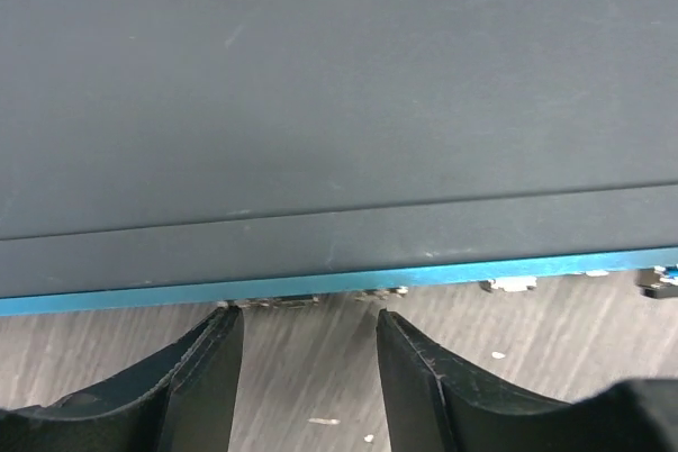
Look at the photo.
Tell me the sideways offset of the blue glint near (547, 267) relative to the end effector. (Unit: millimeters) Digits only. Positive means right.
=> 61
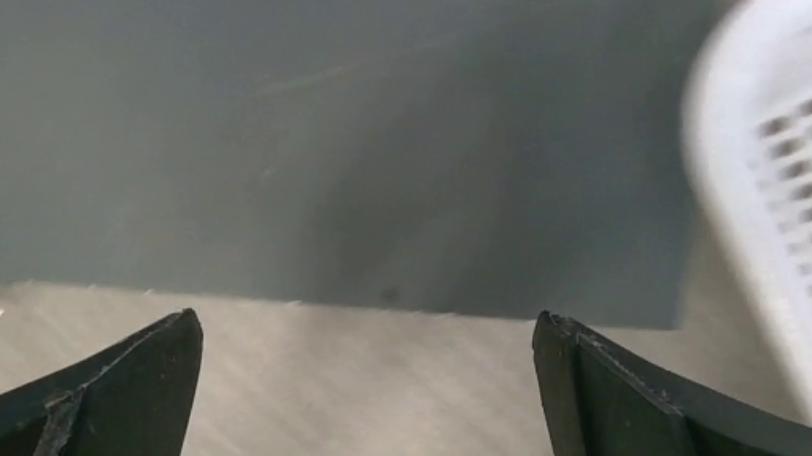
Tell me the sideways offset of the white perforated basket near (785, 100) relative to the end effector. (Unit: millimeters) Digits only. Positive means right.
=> 158
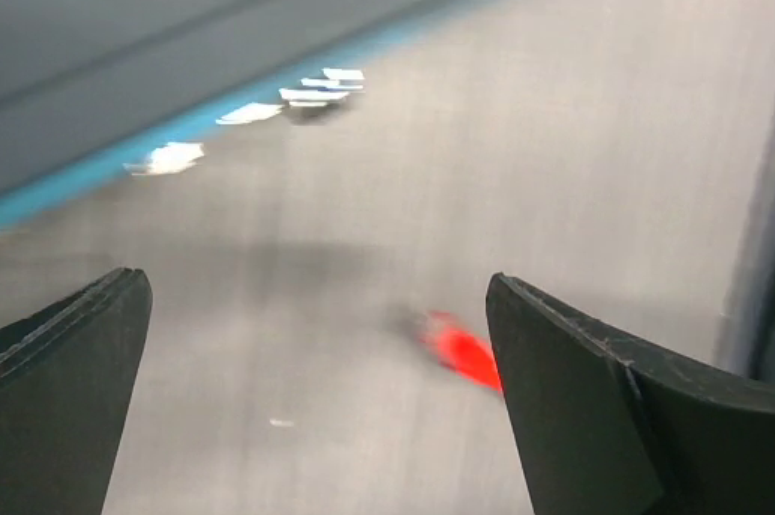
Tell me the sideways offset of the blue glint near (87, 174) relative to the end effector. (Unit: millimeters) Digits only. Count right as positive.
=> -46
